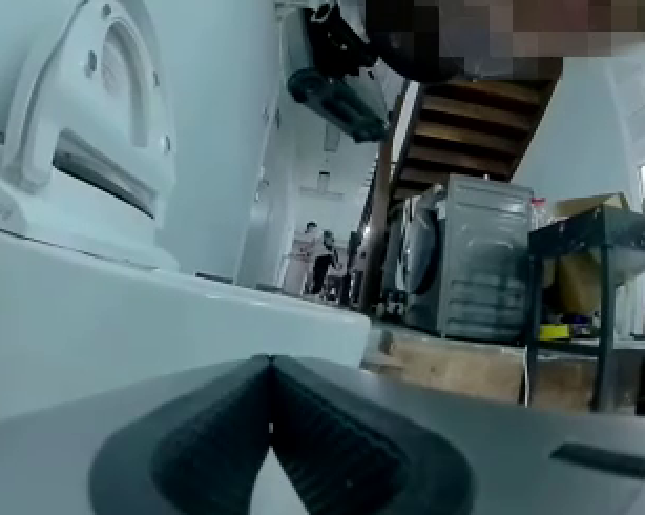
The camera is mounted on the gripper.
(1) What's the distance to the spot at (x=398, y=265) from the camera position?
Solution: 97.3 inches
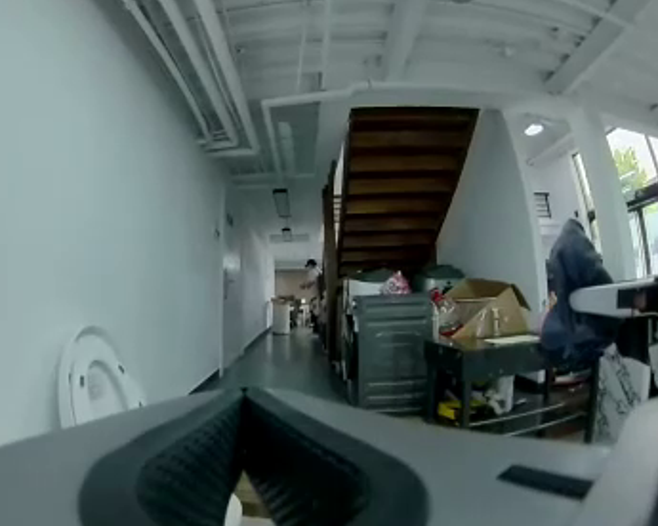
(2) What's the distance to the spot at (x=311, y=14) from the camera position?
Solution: 57.8 inches
